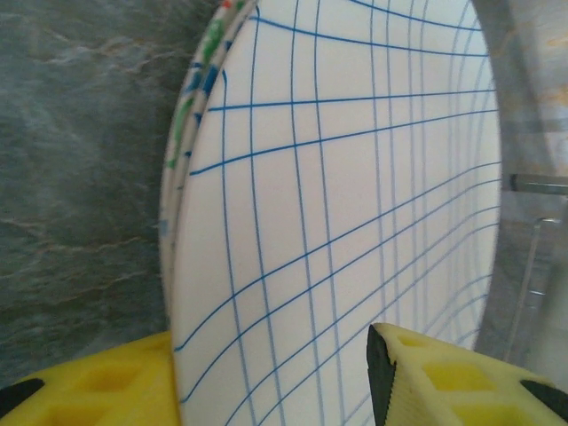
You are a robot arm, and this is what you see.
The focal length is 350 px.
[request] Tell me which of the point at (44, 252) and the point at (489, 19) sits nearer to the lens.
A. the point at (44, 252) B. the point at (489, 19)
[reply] A
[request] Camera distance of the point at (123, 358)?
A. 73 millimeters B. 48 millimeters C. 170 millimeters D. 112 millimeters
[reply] A
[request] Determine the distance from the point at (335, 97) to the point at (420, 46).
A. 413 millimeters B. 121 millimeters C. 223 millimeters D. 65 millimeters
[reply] D
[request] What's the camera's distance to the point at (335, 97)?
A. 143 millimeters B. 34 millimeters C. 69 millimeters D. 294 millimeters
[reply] A
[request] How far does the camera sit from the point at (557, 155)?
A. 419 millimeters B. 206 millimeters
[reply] A
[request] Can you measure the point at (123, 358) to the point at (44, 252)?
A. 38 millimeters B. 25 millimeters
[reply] A
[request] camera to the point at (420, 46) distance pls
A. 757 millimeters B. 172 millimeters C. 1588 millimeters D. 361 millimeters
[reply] B
